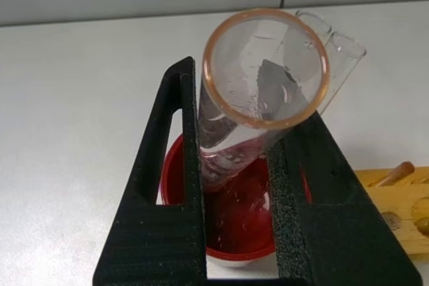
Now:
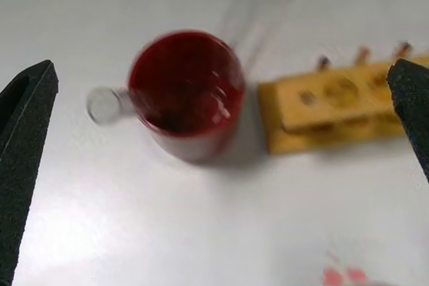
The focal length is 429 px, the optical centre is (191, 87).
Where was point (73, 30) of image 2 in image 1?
[94, 81]
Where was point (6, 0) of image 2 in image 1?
[21, 38]
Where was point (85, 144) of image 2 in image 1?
[95, 225]
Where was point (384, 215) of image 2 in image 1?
out of view
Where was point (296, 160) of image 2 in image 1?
hidden
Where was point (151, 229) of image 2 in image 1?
out of view
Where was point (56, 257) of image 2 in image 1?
out of view
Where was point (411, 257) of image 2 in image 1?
out of view
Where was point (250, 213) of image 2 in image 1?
out of view
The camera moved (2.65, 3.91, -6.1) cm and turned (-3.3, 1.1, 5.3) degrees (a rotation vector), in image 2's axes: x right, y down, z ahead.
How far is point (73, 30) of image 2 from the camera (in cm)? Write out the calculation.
In image 1: (94, 81)
Lens distortion: small
Corrected for the turn = (94, 81) rotated by (3.3, -1.1, -5.3) degrees = (84, 66)
Shift in y = 66 - 30 = 36 px
Pixels from centre = 66 - 87 = -21 px
Depth = (focal length · move down - pixels from centre · move ahead) / shift = (429 · 3.91 - (-21) · (-6.1)) / 36 = (1677.39 - 128.1) / 36 = 1549.29 / 36 = 43.0 cm
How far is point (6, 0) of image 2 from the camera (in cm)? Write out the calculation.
In image 1: (21, 38)
Lens distortion: small
Corrected for the turn = (21, 38) rotated by (3.3, -1.1, -5.3) degrees = (5, 29)
Shift in y = 29 - 0 = 29 px
Pixels from centre = 29 - 87 = -58 px
Depth = (focal length · move down - pixels from centre · move ahead) / shift = (429 · 3.91 - (-58) · (-6.1)) / 29 = (1677.39 - 353.8) / 29 = 1323.59 / 29 = 45.6 cm
